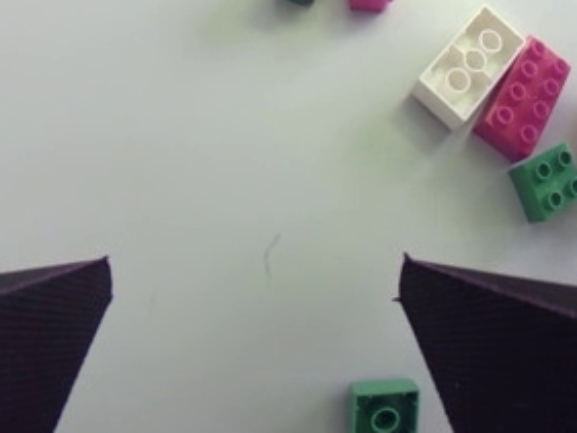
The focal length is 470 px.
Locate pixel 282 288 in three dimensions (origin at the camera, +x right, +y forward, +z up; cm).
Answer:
(-0.3, 22.8, -3.5)

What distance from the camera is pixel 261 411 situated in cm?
22.3

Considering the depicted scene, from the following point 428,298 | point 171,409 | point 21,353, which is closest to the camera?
point 21,353

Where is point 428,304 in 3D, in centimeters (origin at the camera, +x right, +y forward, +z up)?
(3.1, 10.0, -2.0)

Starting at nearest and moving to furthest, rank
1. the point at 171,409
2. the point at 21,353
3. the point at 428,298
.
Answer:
1. the point at 21,353
2. the point at 428,298
3. the point at 171,409

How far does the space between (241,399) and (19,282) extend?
17.3cm

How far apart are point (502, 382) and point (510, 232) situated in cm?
17.7

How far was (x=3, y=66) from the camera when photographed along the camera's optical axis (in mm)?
241

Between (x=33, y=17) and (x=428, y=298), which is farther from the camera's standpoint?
(x=33, y=17)

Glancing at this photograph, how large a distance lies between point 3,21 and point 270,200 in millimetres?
212

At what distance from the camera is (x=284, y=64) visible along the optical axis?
0.780 ft

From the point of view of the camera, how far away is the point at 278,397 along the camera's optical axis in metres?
0.224

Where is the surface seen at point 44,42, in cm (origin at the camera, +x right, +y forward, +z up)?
(-14.9, 24.2, 10.3)

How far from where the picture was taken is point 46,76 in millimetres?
240

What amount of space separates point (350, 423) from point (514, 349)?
0.523 ft

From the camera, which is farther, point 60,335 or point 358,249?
point 358,249

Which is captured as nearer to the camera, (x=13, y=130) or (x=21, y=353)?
(x=21, y=353)

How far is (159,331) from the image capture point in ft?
0.747

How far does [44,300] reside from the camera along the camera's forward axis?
0.079 m

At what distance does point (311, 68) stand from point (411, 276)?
15.9 cm

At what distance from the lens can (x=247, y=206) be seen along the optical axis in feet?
0.761

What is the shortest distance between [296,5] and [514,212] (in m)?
0.165

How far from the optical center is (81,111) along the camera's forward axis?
237 mm
